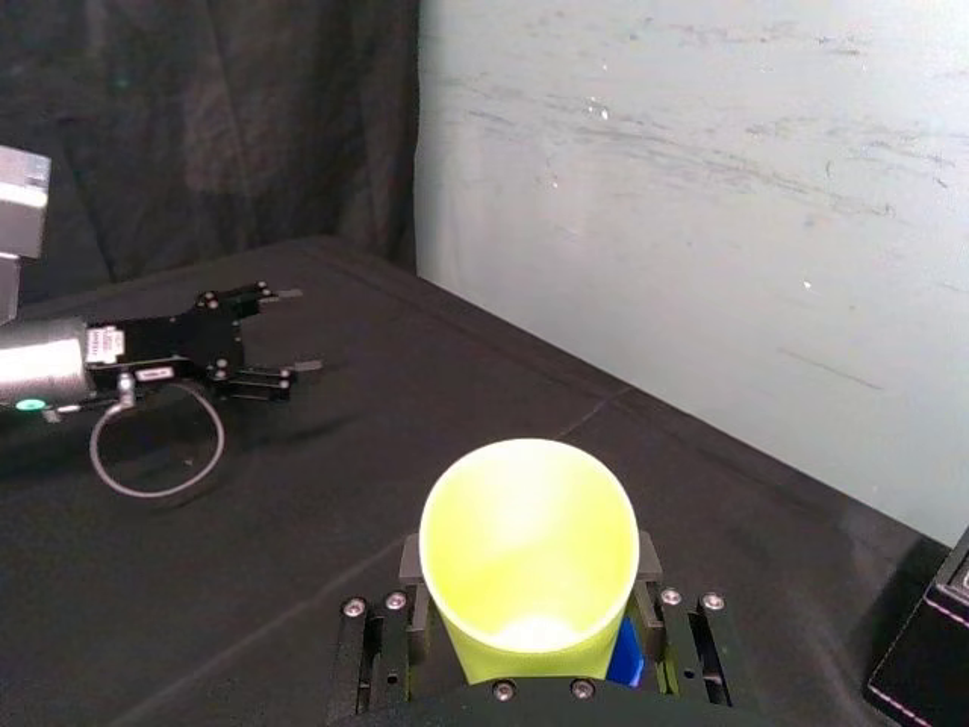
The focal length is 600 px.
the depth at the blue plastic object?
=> 25.7 cm.
